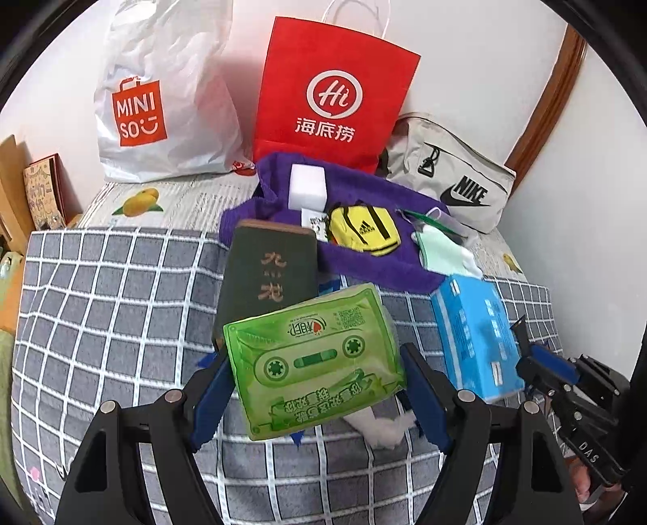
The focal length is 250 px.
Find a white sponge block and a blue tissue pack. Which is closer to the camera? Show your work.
White sponge block: at (308, 187), depth ≈ 32.6 cm
Blue tissue pack: at (473, 335), depth ≈ 22.3 cm
Comparison: 22.3 < 32.6
Closer: blue tissue pack
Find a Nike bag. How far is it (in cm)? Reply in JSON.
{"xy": [449, 182], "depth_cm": 40.4}
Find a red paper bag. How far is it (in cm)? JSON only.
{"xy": [332, 97], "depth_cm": 30.4}
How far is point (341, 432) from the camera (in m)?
0.187
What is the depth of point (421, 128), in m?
0.376
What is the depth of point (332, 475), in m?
0.162
